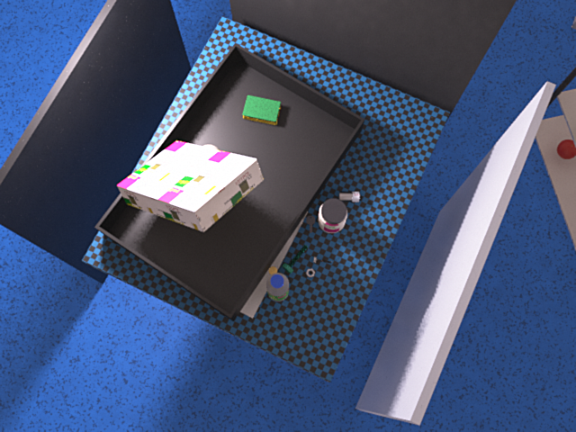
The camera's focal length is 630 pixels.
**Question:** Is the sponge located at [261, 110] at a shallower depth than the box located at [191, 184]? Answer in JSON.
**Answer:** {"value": false}

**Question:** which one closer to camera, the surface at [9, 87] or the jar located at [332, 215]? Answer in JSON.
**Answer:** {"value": "jar located at [332, 215]"}

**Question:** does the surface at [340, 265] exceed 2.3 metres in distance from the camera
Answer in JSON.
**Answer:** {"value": false}

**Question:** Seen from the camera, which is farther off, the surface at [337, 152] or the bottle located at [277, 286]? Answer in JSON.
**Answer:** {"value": "surface at [337, 152]"}

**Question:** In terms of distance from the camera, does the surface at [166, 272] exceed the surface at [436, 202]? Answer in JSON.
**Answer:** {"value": false}

